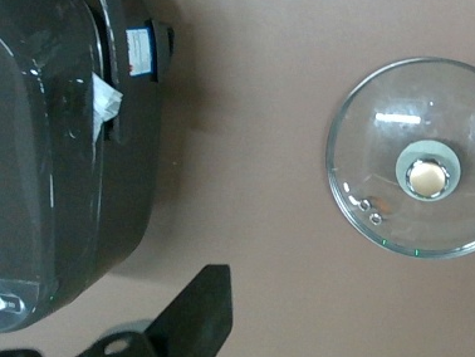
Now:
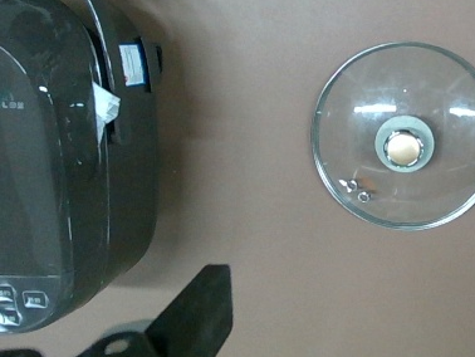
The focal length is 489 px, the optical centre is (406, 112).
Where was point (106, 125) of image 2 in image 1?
[104, 122]
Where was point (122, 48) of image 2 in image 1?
[130, 33]
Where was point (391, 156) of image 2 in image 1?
[413, 185]
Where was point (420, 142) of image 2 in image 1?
[446, 172]
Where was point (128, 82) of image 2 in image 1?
[133, 71]
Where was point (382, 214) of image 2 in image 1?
[392, 236]
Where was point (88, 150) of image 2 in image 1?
[81, 148]
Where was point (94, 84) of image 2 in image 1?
[95, 76]
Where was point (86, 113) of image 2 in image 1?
[82, 107]
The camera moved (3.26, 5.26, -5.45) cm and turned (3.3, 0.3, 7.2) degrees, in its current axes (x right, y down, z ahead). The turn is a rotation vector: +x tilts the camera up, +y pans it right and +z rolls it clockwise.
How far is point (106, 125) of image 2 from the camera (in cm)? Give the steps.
Same point in image 1: (104, 122)
Lens distortion: small
Corrected for the turn = (104, 122) rotated by (-3.3, -0.3, -7.2) degrees = (104, 189)
Parallax in y = 189 − 125 = 64 px
Pixels from centre = 189 − 112 = 77 px
Depth = (focal length × move down − pixels from centre × move ahead) / parallax = (489 × 5.26 − 77 × (-5.45)) / 64 = (2572.14 − (-419.65)) / 64 = 2991.79 / 64 = 46.7 cm
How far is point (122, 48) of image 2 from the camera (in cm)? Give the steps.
Same point in image 1: (130, 33)
Lens distortion: small
Corrected for the turn = (130, 33) rotated by (-3.3, -0.3, -7.2) degrees = (122, 97)
Parallax in y = 97 − 48 = 49 px
Pixels from centre = 97 − 112 = -15 px
Depth = (focal length × move down − pixels from centre × move ahead) / parallax = (489 × 5.26 − (-15) × (-5.45)) / 49 = (2572.14 − 81.75) / 49 = 2490.39 / 49 = 50.8 cm
